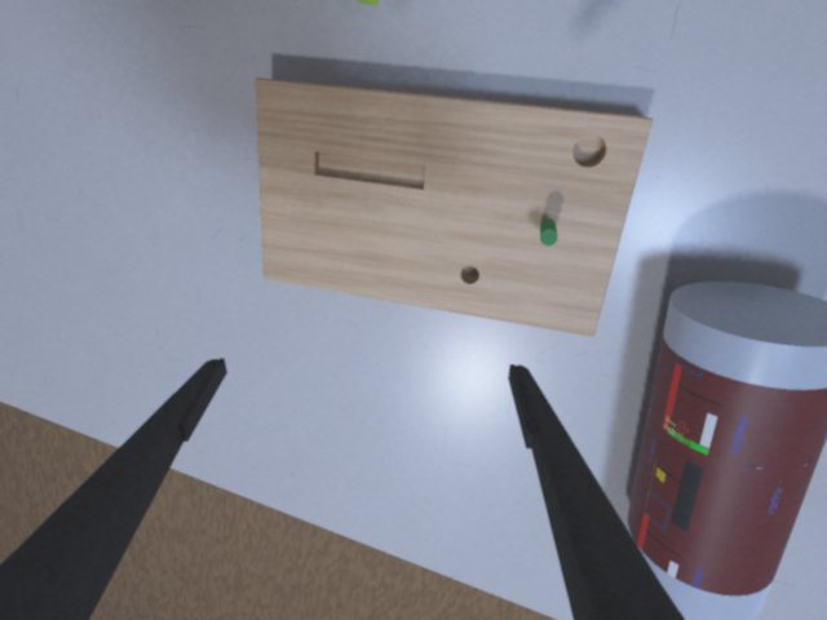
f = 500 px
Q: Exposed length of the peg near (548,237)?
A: 1.7 cm
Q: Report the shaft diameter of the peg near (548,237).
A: 0.6 cm
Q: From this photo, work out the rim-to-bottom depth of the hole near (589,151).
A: 0.7 cm
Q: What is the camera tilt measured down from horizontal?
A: 63°
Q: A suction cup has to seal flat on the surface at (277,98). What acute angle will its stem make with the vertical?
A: 0°
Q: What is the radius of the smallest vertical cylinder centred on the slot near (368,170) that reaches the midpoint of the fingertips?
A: 4.2 cm
